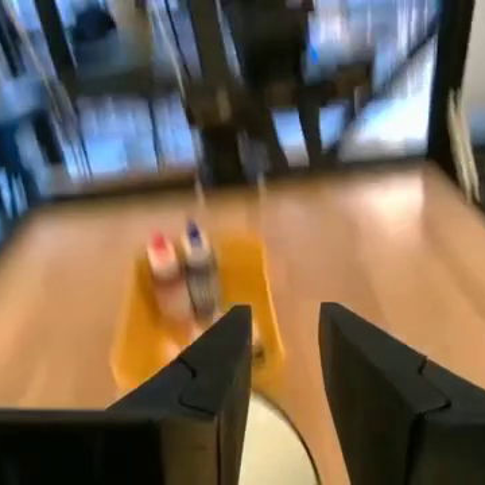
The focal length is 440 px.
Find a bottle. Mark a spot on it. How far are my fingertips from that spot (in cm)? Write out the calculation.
Where the fingertips would meet: pixel (278, 322), depth: about 11.0 cm
Bottle: pixel (167, 271), depth: about 45.3 cm
Forward = object depth - fingertip depth = 45.3 - 11.0 = 34.3 cm
Right of the fingertips: about -8.3 cm
Down from the fingertips: about 0.7 cm
Straight-line distance = sqrt(forward^2 + right^2 + down^2) = sqrt(34.3^2 + (-8.3)^2 + 0.7^2) = 35.3 cm
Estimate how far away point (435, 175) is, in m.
0.816
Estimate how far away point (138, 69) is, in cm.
112.1
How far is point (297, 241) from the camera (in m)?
0.668
